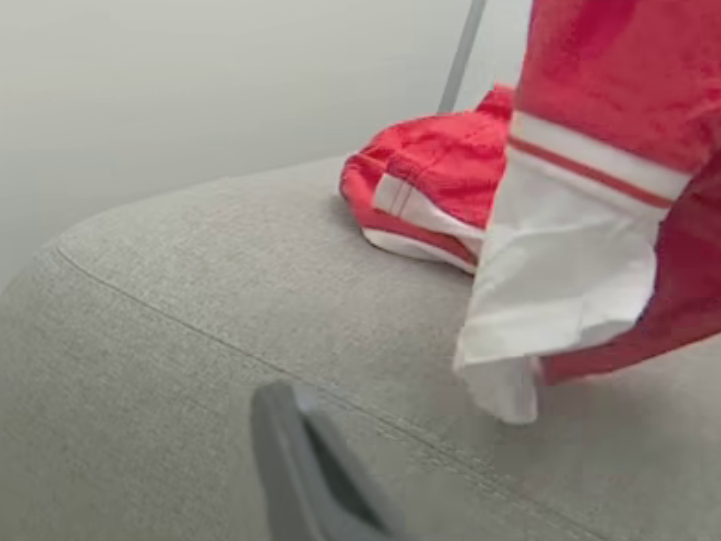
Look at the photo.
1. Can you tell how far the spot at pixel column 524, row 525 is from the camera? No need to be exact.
0.36 metres.
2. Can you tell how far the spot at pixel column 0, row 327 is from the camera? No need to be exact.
0.48 metres.
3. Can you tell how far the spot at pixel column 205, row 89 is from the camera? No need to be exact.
1.01 metres.
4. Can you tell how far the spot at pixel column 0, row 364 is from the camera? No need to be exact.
0.48 metres.
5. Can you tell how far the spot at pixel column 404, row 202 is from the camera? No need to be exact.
0.49 metres.
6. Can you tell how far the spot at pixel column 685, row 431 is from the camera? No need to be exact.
0.40 metres.
